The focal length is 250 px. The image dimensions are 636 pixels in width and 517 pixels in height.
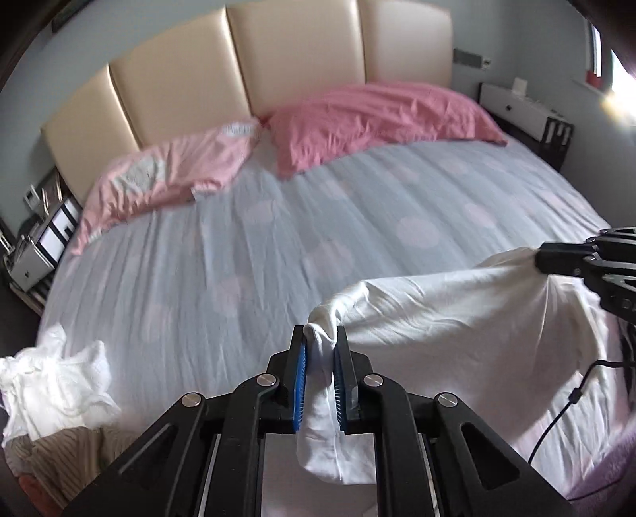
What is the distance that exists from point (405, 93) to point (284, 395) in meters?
0.783

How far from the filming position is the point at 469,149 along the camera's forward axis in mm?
563

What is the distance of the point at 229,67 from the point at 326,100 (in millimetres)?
387

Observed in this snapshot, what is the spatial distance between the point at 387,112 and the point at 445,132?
7.05 inches

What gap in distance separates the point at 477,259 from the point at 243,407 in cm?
39.8

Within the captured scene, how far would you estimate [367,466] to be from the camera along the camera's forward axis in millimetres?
178

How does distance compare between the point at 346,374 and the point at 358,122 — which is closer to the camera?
the point at 346,374

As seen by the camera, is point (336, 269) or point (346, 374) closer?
point (346, 374)

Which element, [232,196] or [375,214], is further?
[232,196]

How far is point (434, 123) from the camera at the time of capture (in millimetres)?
540

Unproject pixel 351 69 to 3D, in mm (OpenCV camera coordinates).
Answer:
(117, -728, 677)

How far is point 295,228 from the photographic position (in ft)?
1.407

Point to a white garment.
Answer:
(457, 302)

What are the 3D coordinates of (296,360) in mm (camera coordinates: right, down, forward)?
(-9, 35, 87)

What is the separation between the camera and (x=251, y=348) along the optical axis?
0.303 meters

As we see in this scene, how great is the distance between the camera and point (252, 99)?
0.729 meters

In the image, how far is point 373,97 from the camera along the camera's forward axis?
578mm

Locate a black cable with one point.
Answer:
(575, 396)

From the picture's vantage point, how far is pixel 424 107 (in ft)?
1.753
